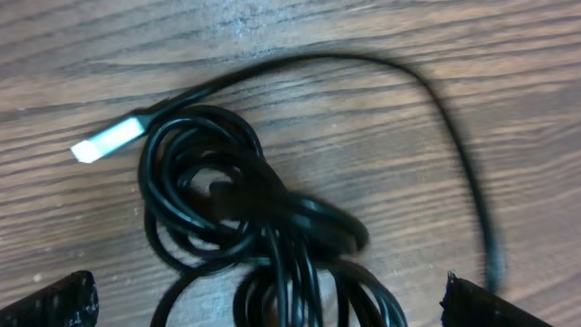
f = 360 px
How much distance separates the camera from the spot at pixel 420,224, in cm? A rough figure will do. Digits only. 19
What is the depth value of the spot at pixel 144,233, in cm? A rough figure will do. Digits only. 16
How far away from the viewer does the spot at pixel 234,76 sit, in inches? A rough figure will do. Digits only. 6
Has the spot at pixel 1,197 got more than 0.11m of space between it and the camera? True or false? true
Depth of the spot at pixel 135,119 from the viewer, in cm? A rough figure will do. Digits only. 15
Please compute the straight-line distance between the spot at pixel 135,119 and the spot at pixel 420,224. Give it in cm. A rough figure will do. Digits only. 15
